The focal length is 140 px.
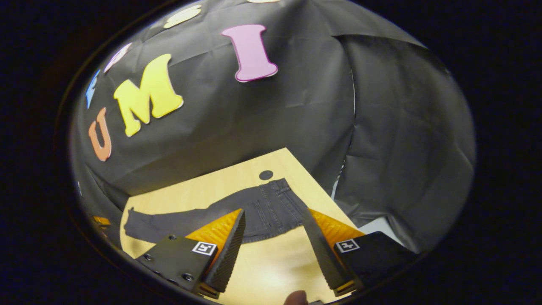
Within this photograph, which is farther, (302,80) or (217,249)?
(302,80)

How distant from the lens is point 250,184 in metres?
0.452

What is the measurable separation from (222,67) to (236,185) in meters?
0.479

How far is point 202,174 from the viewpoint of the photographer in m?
0.570

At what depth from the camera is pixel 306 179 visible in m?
0.413

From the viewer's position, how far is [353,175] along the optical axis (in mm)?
755

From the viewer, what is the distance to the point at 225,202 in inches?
15.05

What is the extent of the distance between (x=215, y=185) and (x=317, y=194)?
0.375m

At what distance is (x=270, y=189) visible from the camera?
0.378 meters

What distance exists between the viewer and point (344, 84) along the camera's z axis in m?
0.495

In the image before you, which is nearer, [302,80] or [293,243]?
[293,243]

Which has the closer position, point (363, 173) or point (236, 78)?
point (236, 78)

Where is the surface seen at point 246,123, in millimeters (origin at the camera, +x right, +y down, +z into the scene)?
(-94, -128, 505)

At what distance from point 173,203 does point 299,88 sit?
0.754 metres

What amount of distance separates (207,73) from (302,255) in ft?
2.129

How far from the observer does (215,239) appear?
77mm

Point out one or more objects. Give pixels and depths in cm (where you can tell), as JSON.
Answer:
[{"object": "cuffs", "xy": [131, 224]}, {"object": "pale wooden table", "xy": [186, 194], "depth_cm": 46.8}, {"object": "waist", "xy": [280, 184], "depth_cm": 38.8}]

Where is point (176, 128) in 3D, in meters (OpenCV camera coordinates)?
(-0.357, -0.106, 0.416)
